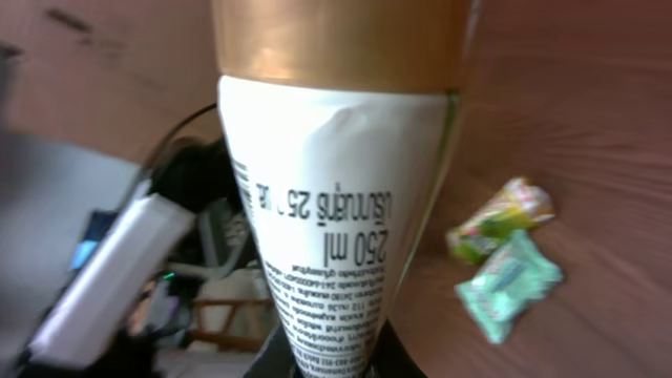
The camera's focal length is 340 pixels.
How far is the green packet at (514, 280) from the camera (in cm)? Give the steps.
Real size ≈ 12.2 cm
Edge pixels: (474, 318), (541, 255)
Size in the image = √((541 − 474)² + (318 − 255)²) = 92 px
Depth = focal length × real size / size in the image = 340 × 12.2 / 92 = 45.1 cm
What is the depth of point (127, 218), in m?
0.33
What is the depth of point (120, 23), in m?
0.69
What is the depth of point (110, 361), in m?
0.35
